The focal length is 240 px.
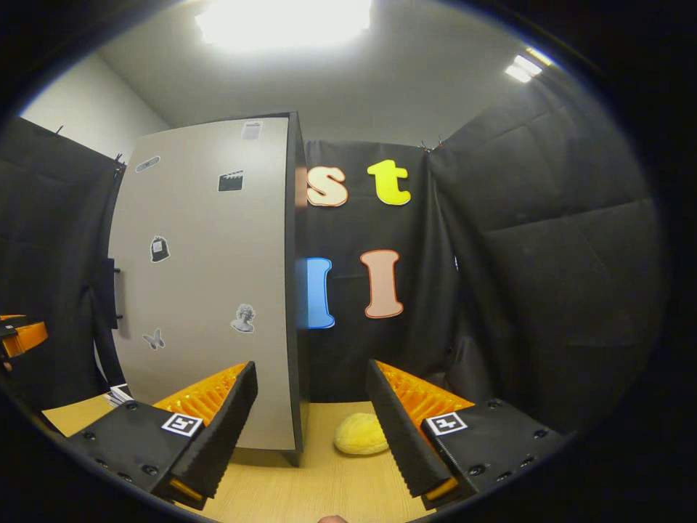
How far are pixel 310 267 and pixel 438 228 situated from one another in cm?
52.3

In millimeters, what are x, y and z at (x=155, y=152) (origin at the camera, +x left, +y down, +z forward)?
(409, -283, 328)

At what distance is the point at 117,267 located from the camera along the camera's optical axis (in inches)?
11.78

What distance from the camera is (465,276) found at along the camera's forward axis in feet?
2.471

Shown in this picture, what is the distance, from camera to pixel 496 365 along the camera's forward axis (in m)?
0.542

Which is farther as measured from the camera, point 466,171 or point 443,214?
point 443,214

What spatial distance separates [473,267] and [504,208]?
0.244 metres

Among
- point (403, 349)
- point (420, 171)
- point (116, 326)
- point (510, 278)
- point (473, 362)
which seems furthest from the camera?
point (420, 171)

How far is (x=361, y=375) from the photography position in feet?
2.486

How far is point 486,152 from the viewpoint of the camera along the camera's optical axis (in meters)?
0.609

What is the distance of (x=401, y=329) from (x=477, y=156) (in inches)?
29.78

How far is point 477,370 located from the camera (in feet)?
2.036

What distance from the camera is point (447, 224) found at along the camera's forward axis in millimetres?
844

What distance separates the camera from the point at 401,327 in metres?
0.807

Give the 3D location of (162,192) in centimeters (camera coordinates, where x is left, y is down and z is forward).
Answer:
(34.6, -15.7, 32.3)

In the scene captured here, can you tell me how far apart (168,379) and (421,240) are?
36.40 inches

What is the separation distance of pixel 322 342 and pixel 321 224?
47.9 centimetres

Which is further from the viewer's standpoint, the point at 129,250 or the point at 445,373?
the point at 445,373

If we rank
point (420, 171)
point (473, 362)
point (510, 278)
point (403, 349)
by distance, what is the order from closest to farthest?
point (510, 278)
point (473, 362)
point (403, 349)
point (420, 171)

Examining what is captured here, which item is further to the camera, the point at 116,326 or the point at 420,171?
the point at 420,171

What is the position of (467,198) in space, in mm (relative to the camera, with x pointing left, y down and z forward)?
(-428, -249, 728)

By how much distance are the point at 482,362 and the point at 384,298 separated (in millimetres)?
445

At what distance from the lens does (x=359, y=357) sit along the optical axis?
76.9cm
